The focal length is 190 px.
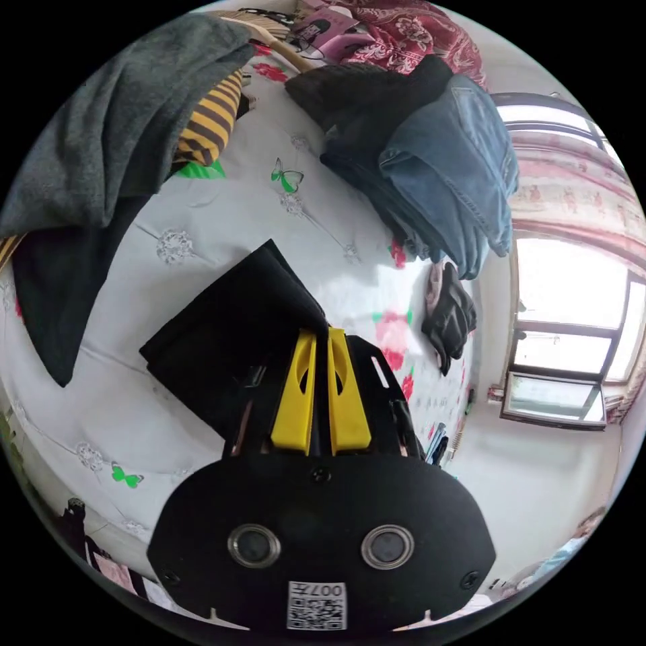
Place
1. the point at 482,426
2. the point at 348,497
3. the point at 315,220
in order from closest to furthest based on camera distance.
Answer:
the point at 348,497
the point at 315,220
the point at 482,426

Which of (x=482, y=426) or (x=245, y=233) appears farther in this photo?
(x=482, y=426)

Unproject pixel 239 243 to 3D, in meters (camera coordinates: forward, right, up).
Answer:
(0.162, -0.083, 0.082)

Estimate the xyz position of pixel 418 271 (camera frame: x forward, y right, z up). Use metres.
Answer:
(0.444, 0.243, 0.148)

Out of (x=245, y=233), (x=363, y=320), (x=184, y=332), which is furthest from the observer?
(x=363, y=320)

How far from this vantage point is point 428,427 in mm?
627

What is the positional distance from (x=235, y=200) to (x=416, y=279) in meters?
0.422

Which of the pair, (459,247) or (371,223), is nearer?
(459,247)

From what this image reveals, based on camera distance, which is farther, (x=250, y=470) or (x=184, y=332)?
(x=184, y=332)

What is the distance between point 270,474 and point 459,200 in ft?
0.972

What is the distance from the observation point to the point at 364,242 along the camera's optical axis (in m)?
0.289

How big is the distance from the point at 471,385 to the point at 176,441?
2.294m

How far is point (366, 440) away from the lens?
0.199 ft

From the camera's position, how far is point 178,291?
0.130 metres

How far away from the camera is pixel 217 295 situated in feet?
0.507

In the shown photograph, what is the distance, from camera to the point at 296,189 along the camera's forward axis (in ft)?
0.647

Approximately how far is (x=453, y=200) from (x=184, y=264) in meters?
0.304

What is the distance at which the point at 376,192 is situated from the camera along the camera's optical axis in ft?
0.776

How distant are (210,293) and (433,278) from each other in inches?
21.57

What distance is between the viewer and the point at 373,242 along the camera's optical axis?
12.00 inches

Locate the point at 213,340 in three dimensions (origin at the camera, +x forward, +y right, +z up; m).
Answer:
(0.154, -0.101, -0.011)

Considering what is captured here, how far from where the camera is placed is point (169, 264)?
0.122m

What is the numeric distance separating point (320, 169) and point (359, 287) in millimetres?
189
